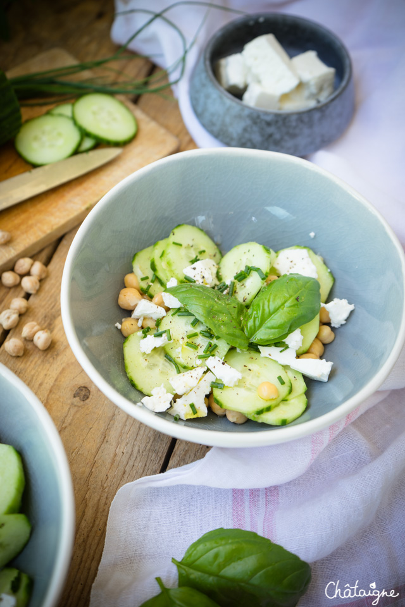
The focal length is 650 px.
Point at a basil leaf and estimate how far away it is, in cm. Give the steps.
Location: (214, 311)
Edge pixels: (178, 284), (247, 339)
Span in the image = sqrt((247 - 178)^2 + (339 - 284)^2) = 88 px
Actual span: about 4.7 cm
Depth = focal length * actual span / span in the image = 650 * 4.7 / 88 = 34.7 cm
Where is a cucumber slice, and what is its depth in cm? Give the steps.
Location: (251, 383)
Edge pixels: (217, 404), (281, 366)
Span in the image = sqrt((281 - 217)^2 + (404 - 366)^2) = 74 px
Actual span: about 4.0 cm
Depth = focal length * actual span / span in the image = 650 * 4.0 / 74 = 35.1 cm
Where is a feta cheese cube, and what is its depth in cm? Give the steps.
Location: (270, 64)
Edge pixels: (252, 40), (289, 91)
Span in the image = sqrt((289 - 252)^2 + (91 - 40)^2) = 63 px
Actual span: about 4.4 cm
Depth = focal length * actual span / span in the image = 650 * 4.4 / 63 = 45.4 cm
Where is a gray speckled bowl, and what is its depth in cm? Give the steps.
Location: (267, 121)
Edge pixels: (190, 85), (353, 93)
Span in the image = sqrt((353 - 190)^2 + (93 - 85)^2) = 163 px
Actual span: about 11.4 cm
Depth = focal length * actual span / span in the image = 650 * 11.4 / 163 = 45.5 cm
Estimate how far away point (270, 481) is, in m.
0.36
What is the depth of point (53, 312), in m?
0.42
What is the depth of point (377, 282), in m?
0.38
